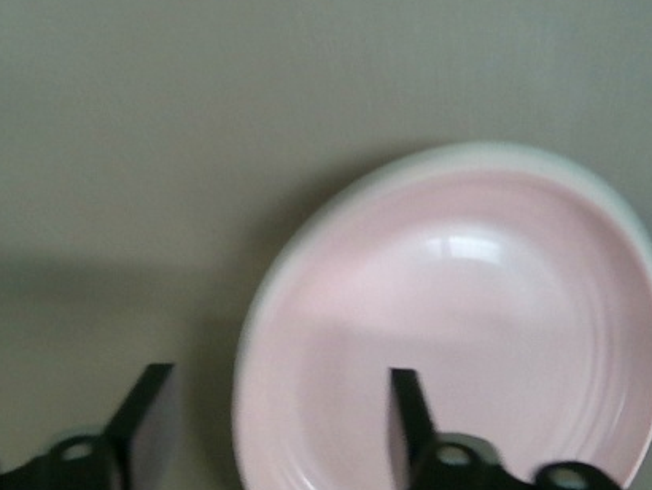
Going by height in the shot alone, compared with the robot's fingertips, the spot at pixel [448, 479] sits lower.
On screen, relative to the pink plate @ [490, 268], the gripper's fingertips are lower.
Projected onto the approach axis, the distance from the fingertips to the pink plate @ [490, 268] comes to 3.6 inches.
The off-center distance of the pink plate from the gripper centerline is 3.2 inches right.
